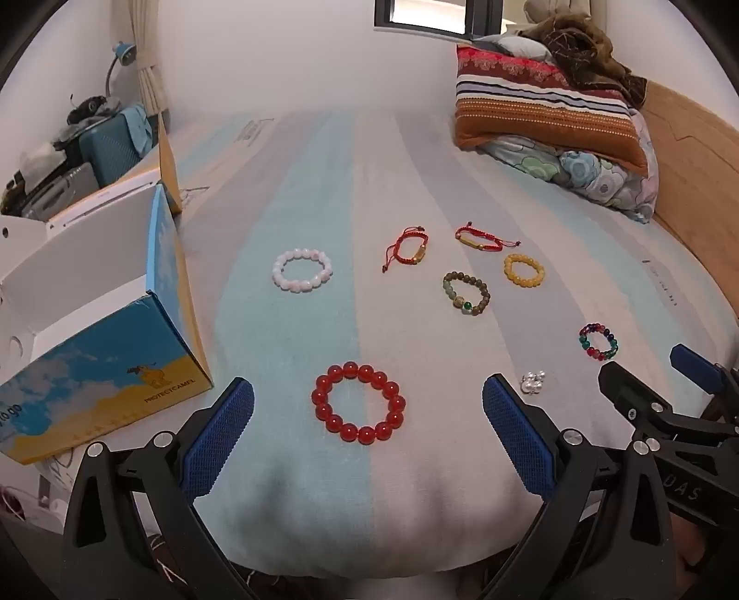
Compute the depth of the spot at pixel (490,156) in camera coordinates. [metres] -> 0.784 m
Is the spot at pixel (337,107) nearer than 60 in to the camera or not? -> yes
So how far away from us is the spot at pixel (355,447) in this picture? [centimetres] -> 19.6 cm
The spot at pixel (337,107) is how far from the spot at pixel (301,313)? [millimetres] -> 1108 mm
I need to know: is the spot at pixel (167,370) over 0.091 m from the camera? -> yes
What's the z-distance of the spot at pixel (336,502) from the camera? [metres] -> 0.166 m
